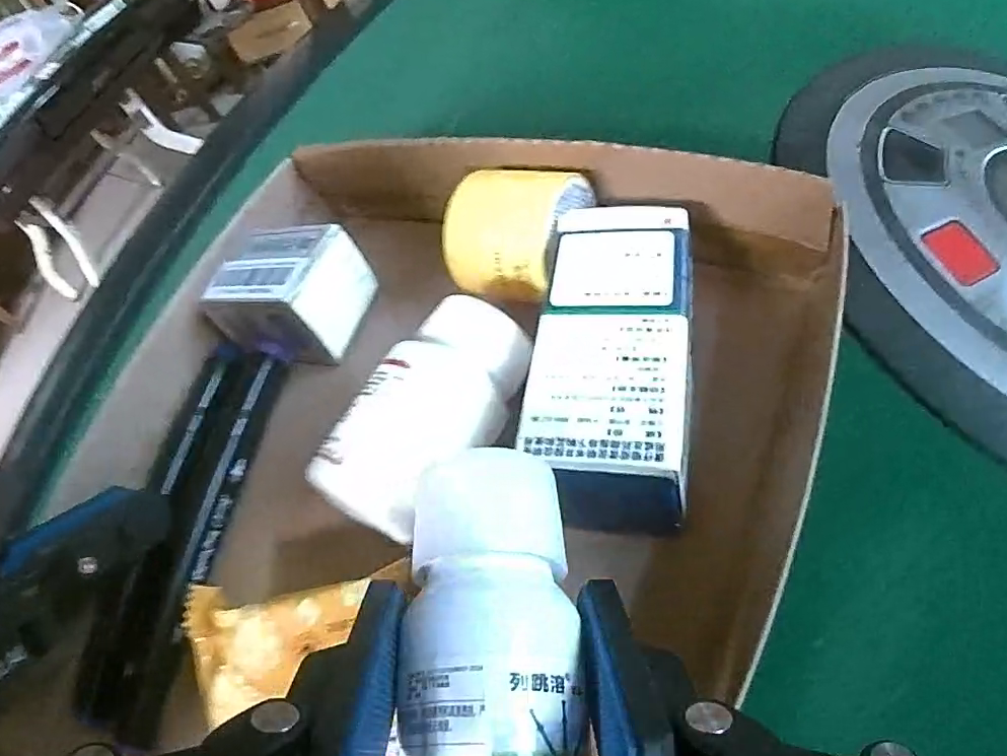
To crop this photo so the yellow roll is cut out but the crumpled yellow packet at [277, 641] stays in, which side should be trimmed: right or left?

right

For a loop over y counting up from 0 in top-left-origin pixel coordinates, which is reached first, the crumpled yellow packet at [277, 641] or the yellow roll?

the yellow roll

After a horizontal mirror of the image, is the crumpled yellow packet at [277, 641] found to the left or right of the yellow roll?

right

